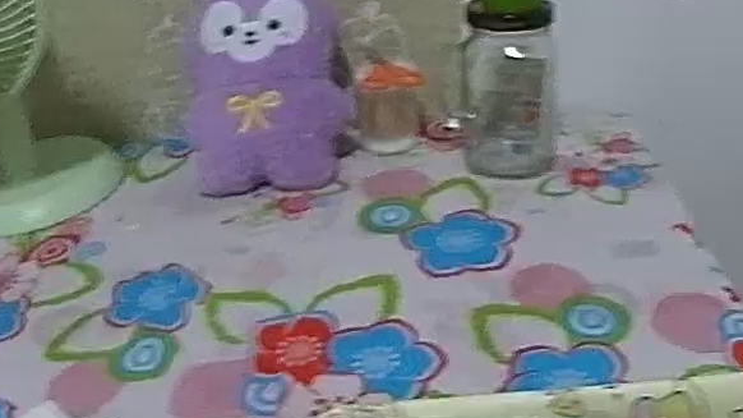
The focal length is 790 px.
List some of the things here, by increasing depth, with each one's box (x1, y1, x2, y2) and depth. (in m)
glass jar: [460, 1, 557, 179], 0.630 m
glass jar: [355, 61, 424, 155], 0.682 m

